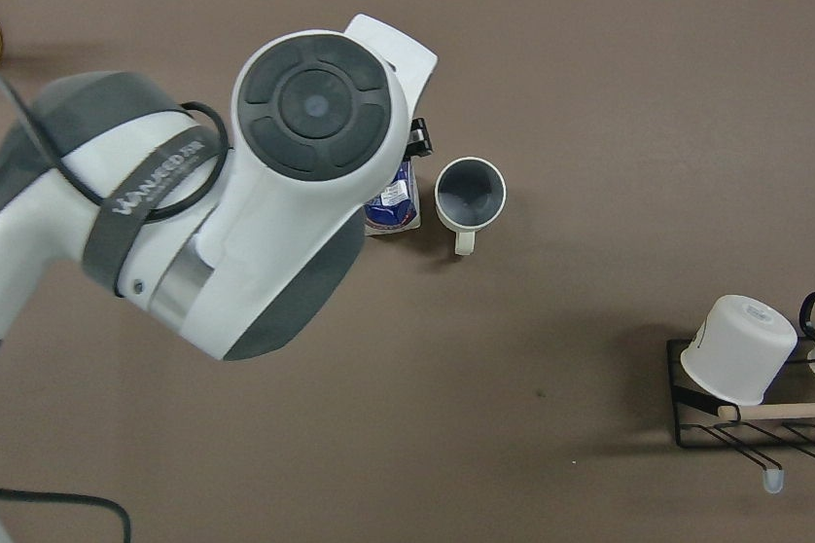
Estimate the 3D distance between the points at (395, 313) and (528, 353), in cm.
17.5
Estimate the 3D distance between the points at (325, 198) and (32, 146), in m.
0.141
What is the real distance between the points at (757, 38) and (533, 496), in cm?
66.0
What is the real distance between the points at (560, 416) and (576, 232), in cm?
23.2
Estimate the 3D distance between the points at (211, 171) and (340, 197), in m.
0.072
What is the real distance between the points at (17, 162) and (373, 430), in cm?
60.6
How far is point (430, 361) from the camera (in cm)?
83.8
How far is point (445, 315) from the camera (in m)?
0.844
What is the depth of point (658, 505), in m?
0.816
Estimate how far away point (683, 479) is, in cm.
82.0
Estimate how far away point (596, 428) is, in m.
0.830
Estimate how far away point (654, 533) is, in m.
0.814
